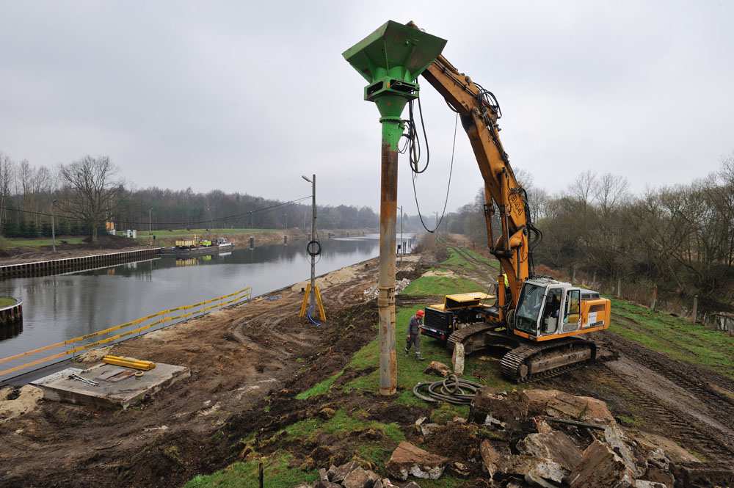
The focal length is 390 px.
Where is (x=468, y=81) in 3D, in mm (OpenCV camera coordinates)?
(2608, -4181, 10031)

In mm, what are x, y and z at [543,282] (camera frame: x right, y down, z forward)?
(4575, 1008, 10133)

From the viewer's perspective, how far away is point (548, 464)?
4.84 metres

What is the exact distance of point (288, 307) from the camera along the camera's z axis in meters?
22.0

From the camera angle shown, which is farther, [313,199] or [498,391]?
[313,199]

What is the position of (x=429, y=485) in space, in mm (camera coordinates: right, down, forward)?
(830, 3231, 5230)

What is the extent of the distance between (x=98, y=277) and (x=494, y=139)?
4447 centimetres

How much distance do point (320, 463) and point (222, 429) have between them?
3869mm

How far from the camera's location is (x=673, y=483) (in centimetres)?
505

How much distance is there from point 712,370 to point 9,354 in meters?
26.9

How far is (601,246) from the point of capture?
3278cm

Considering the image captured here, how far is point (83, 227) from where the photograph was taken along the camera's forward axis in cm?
6562

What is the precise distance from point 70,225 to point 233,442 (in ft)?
241

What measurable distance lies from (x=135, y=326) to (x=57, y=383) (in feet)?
35.4

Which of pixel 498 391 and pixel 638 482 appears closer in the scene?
pixel 638 482

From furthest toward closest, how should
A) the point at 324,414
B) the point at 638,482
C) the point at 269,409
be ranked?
the point at 269,409
the point at 324,414
the point at 638,482

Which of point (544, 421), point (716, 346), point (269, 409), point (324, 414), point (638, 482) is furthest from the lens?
point (716, 346)

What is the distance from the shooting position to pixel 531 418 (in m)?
6.37

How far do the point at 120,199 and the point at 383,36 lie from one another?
83066mm

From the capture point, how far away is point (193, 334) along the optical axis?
57.5ft

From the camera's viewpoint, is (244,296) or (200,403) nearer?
(200,403)

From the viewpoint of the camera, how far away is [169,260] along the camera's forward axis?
196 feet

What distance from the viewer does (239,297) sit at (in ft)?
93.7
